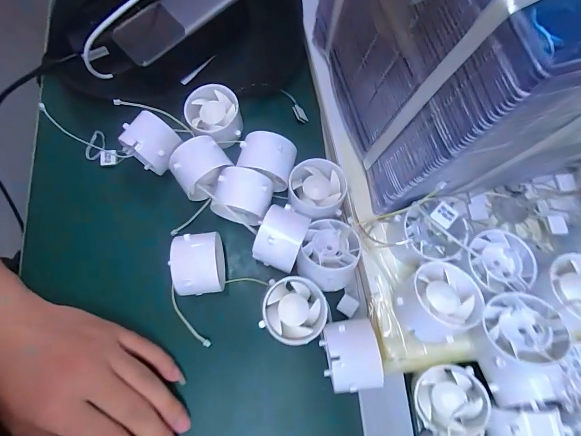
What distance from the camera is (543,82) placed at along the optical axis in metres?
0.138

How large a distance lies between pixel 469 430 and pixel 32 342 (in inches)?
12.81

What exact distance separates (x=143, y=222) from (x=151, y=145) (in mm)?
110

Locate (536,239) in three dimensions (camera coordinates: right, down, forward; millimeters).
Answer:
(210, 19, 308)

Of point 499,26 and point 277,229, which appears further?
point 277,229

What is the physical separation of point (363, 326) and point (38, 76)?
0.400m

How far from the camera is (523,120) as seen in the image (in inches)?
6.43

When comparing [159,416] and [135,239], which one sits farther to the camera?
[135,239]

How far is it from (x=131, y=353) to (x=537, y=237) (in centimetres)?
35.4

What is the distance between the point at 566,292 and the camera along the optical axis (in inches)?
10.35

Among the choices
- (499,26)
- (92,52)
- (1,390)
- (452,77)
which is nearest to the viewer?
(499,26)

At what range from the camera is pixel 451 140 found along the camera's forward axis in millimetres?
188

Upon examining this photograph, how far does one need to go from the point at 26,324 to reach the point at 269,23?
1.138 feet

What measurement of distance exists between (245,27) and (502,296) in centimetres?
33.3

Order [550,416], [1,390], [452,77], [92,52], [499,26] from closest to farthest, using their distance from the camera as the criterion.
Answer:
[499,26]
[452,77]
[1,390]
[550,416]
[92,52]

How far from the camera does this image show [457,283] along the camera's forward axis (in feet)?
0.859

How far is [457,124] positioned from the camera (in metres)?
0.179

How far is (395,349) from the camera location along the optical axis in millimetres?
269

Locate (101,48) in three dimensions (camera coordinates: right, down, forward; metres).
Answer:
(-0.189, -0.169, 0.327)

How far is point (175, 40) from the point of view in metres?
0.310

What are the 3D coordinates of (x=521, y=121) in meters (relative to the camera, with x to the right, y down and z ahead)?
(0.105, -0.044, 0.164)

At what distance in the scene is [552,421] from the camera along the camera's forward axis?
0.253 meters

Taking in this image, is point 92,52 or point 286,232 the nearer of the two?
point 286,232
